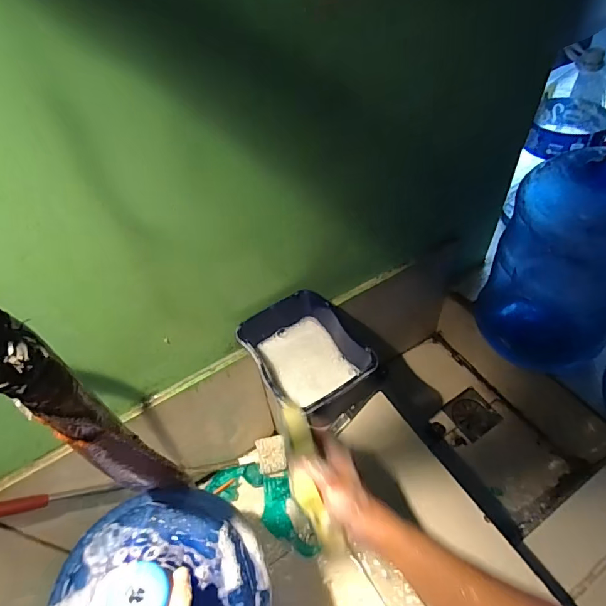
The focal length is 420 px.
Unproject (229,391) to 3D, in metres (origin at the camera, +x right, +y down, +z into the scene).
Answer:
(-0.175, 0.211, 1.001)

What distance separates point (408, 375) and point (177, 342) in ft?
2.128

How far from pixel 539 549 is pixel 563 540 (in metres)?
0.040

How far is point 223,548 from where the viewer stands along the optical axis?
1.639ft

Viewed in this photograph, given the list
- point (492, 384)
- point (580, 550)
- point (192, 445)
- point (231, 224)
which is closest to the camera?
point (231, 224)

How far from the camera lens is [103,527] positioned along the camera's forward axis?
51.7cm

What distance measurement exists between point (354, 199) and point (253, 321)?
269 millimetres

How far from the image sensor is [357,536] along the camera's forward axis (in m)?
0.409

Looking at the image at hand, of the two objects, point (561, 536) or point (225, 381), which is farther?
point (225, 381)

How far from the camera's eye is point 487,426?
1.020m

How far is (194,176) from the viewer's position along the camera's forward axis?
0.514m

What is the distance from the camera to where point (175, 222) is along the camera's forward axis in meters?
0.530

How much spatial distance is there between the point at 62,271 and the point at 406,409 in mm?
789

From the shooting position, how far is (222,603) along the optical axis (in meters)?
0.465

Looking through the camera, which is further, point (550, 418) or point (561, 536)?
point (550, 418)

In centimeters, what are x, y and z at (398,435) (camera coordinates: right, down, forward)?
(14.4, 20.0, 62.8)

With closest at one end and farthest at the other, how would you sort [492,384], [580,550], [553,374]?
[580,550], [553,374], [492,384]

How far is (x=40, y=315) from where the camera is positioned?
1.651 feet

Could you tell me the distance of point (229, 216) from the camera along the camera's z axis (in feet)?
1.897

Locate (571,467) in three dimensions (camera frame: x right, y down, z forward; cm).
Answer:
(59.1, 36.0, 91.7)

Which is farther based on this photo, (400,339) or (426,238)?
(400,339)

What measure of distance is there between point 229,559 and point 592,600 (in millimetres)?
537

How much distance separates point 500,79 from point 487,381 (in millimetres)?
696
